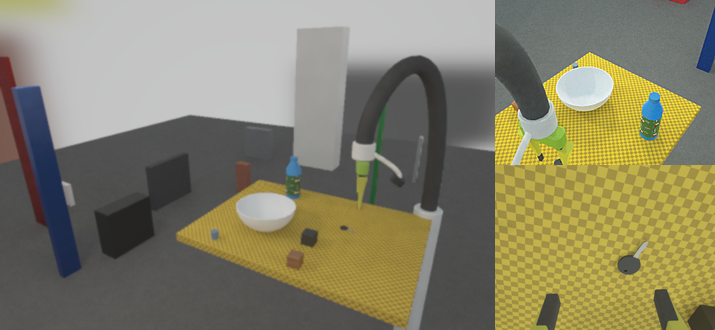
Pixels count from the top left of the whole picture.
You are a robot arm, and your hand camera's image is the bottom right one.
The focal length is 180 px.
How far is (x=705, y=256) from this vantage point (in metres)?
0.210

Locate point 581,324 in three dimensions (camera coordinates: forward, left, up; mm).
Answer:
(279, 36, -120)

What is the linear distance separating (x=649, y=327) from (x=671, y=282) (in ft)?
0.325

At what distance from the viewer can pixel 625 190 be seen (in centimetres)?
16.7

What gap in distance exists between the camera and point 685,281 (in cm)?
23.2

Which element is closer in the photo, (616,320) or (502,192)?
(502,192)

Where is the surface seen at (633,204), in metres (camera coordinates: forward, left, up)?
(0.174, -0.028, 0.042)

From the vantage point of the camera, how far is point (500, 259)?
8.18 inches

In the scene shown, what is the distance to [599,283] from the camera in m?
0.231

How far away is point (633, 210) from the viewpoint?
0.178 m

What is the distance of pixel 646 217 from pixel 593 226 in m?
0.055

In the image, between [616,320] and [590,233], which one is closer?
[590,233]

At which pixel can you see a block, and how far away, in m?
(703, 318), 0.244 m

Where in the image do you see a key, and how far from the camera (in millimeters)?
(631, 261), 208 millimeters

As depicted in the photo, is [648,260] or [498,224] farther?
[648,260]

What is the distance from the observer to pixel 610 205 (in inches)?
6.87

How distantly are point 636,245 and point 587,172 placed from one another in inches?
3.58

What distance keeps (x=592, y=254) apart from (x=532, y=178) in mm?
98

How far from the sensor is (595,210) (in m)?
0.177
